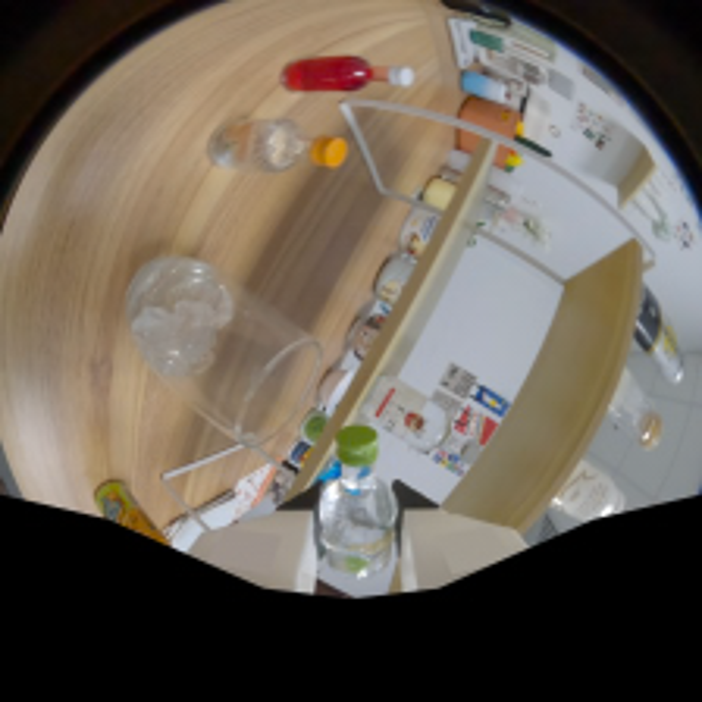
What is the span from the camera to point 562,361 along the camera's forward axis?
22.4cm

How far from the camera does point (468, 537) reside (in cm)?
6.8

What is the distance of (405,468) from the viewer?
1.987m

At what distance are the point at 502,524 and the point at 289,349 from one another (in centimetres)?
21.7

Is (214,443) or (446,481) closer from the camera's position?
(214,443)

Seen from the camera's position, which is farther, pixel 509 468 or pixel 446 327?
pixel 446 327

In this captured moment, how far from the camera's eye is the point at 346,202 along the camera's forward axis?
32.2 centimetres

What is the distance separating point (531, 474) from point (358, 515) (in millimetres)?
173

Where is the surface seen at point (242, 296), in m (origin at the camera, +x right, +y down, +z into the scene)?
(-0.052, -0.027, 0.123)

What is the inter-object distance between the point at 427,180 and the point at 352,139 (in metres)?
0.367

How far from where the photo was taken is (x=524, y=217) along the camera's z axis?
1101mm

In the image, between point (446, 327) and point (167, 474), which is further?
point (446, 327)

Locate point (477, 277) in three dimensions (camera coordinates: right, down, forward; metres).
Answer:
(0.944, -0.565, 1.836)

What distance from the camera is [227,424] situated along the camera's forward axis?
106 mm

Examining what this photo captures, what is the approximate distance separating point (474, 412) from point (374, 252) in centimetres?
172.2

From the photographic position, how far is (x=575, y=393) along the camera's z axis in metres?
0.172

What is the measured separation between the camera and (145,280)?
120mm
